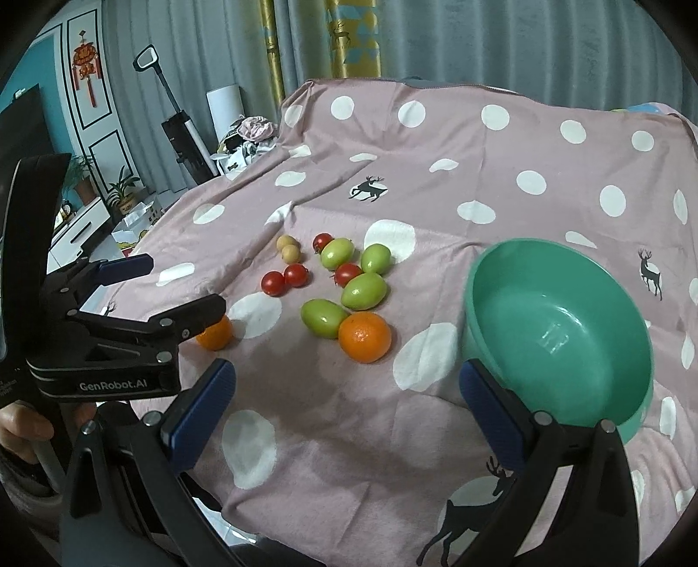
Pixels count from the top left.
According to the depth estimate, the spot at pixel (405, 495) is 15 centimetres from the camera.
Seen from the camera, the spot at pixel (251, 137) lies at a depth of 73 centimetres.
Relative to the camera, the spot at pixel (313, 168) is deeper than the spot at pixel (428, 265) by 26 centimetres.
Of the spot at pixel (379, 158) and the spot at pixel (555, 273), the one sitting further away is the spot at pixel (379, 158).
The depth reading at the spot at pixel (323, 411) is 21 centimetres.
